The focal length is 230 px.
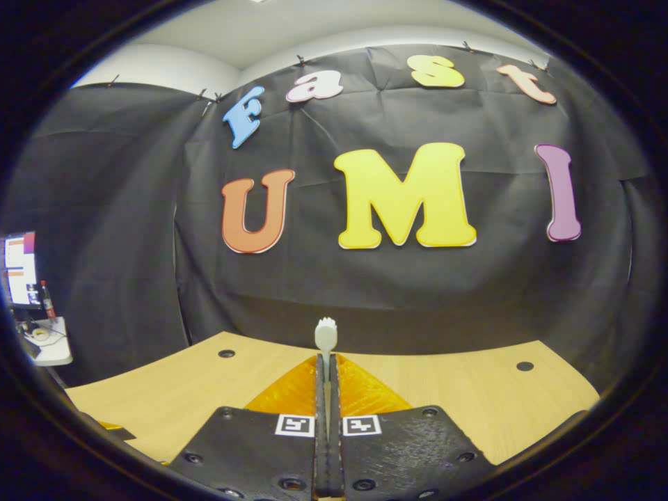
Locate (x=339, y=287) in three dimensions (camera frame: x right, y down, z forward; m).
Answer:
(0.016, 0.115, 0.600)

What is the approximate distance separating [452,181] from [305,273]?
50.2 centimetres

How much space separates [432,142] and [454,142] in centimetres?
6.7

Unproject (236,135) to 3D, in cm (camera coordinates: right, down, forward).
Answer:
(-44.1, -60.0, 81.4)

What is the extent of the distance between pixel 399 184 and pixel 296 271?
40.8 cm

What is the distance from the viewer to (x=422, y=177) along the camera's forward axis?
52.7 centimetres

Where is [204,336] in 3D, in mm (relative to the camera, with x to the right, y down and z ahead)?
(-538, 403, 748)

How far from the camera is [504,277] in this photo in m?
0.44

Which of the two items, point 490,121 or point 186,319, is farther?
point 186,319

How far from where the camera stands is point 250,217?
728 millimetres

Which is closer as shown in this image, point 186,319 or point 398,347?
point 398,347

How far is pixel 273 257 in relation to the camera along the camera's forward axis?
0.68 meters

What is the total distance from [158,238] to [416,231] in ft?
3.12

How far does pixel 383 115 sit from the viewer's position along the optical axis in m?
0.57

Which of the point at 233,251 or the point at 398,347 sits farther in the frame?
the point at 233,251

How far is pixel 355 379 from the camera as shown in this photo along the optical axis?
103 mm

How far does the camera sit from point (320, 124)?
0.66 m

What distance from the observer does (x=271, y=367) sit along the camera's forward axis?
51.0 centimetres

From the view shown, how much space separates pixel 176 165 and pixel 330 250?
0.90 metres

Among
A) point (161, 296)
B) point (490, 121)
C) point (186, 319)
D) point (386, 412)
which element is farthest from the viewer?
point (186, 319)

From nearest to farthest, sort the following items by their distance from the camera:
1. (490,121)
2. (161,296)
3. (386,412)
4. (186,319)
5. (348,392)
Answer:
1. (386,412)
2. (348,392)
3. (490,121)
4. (161,296)
5. (186,319)

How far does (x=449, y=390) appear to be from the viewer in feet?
1.16

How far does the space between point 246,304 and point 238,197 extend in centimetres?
43.8
